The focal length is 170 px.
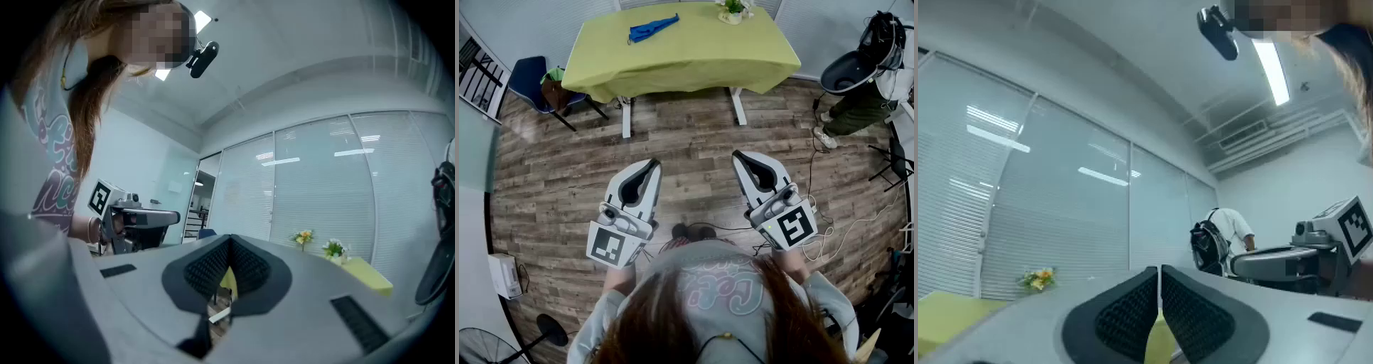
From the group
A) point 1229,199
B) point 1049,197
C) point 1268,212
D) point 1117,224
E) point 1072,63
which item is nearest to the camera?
point 1049,197

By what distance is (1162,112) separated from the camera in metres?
2.71

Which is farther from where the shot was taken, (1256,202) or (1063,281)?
(1256,202)

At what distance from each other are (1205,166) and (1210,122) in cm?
87.1

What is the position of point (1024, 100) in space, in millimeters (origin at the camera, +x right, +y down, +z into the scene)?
(-1032, -696, 1178)

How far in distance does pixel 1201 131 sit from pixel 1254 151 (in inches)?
41.61

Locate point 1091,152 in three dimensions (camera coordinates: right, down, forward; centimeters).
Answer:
(-50.1, -26.6, 149.8)

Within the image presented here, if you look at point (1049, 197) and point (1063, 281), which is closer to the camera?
point (1063, 281)

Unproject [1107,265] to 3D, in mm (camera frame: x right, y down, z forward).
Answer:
(-303, 659, 1234)

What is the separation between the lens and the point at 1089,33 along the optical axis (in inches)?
66.72

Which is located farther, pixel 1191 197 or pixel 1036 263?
pixel 1191 197

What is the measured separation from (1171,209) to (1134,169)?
0.70 meters

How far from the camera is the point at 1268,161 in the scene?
2.69 metres

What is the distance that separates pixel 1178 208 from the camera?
2.15 meters

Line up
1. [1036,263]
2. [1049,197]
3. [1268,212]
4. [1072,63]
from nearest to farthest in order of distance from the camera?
1. [1036,263]
2. [1049,197]
3. [1072,63]
4. [1268,212]

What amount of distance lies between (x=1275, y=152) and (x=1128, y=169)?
2.78 m

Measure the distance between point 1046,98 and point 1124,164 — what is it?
980 millimetres

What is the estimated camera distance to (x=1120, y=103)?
6.615ft

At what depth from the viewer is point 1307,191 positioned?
1986 mm

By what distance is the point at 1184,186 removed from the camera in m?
2.43

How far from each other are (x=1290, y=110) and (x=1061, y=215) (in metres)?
3.50

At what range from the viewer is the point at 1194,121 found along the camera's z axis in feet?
9.54

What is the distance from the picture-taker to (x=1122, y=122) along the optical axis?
75.52 inches
